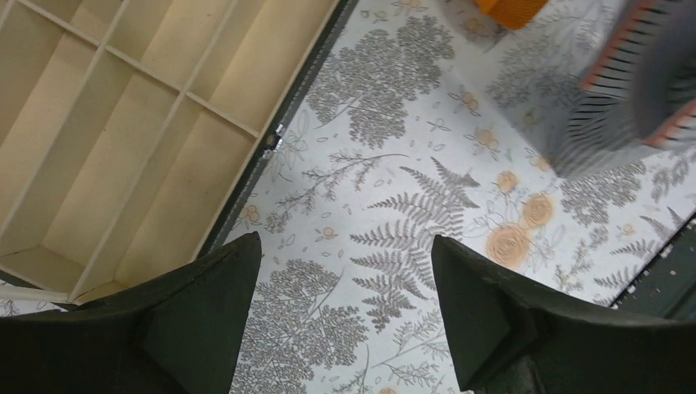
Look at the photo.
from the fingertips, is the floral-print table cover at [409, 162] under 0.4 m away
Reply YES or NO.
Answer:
YES
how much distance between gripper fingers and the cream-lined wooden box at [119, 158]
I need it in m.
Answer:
0.223 m
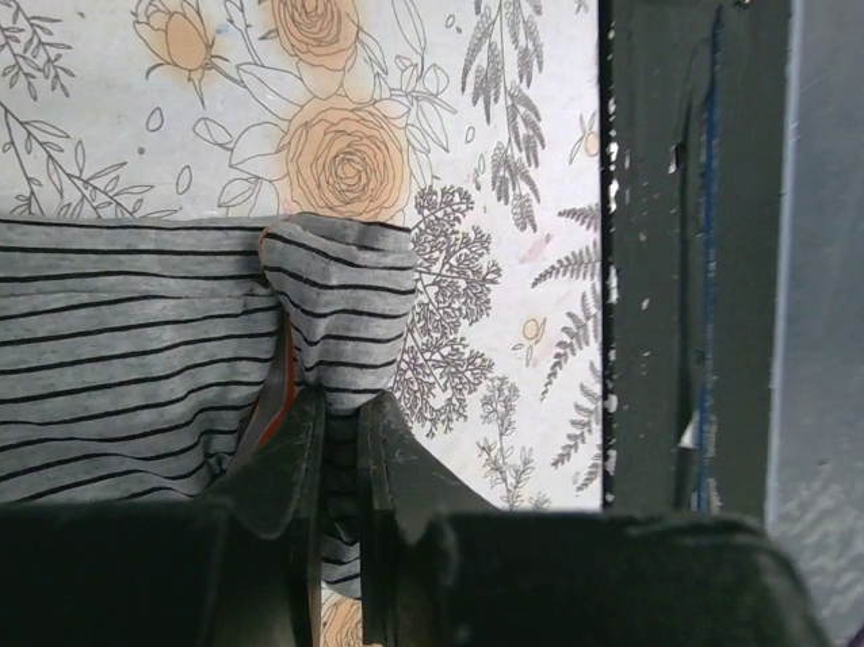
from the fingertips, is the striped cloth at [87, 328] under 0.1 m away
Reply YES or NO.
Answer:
YES
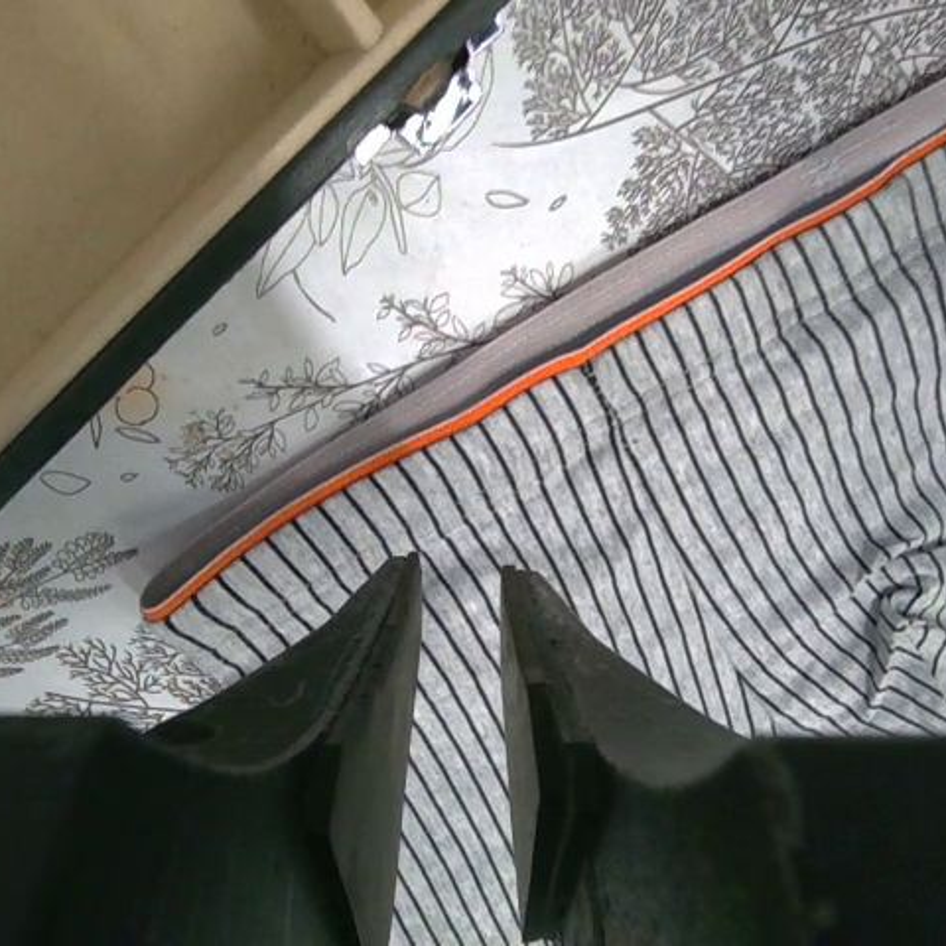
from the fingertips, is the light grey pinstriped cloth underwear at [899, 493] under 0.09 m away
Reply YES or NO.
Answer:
NO
